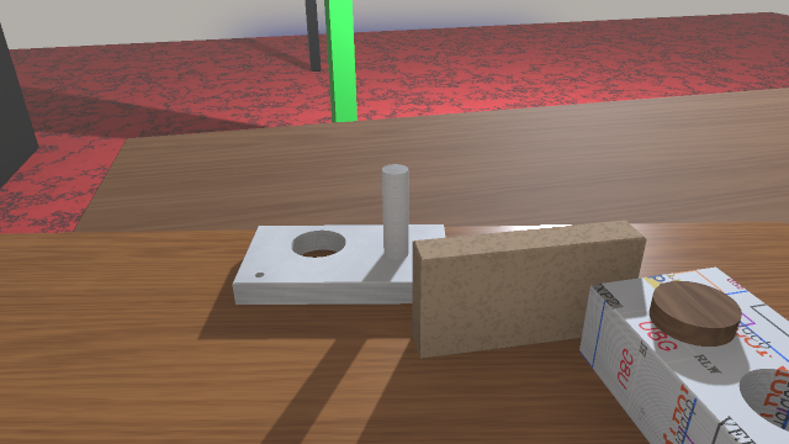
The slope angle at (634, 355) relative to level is 90 degrees.
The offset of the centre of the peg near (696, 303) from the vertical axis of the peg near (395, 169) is 6.2 inches.
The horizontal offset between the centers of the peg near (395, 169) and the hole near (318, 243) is 1.9 inches.
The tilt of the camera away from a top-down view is 62 degrees.
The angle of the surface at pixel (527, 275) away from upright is 0 degrees.
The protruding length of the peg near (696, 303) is 0.4 inches.
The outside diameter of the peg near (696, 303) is 1.3 inches.
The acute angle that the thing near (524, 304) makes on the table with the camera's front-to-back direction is 80 degrees.
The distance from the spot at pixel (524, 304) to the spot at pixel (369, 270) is 3.6 inches.
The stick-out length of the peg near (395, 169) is 2.1 inches.
